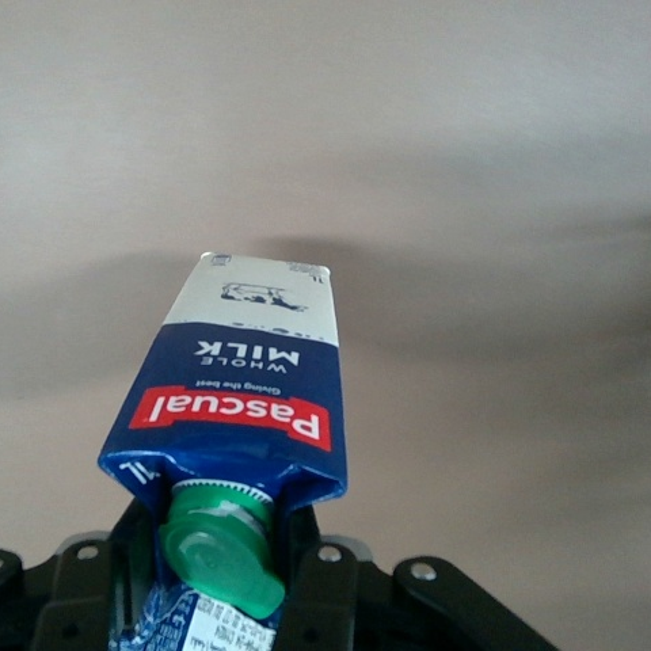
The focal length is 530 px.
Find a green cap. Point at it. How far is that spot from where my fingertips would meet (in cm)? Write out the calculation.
Where the fingertips would meet: at (223, 530), depth ≈ 16.4 cm
Green cap: at (214, 532), depth ≈ 12.8 cm
Ahead = object depth - fingertip depth = 12.8 - 16.4 = -3.6 cm
Right of the fingertips ≈ 0.0 cm
Down from the fingertips ≈ -1.3 cm
Total distance = √(ahead² + right² + down²) = √((-3.6)² + 0.0² + (-1.3)²) = 3.8 cm
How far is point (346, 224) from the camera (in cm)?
40.0
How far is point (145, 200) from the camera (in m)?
0.39
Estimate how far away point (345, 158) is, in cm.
38.4
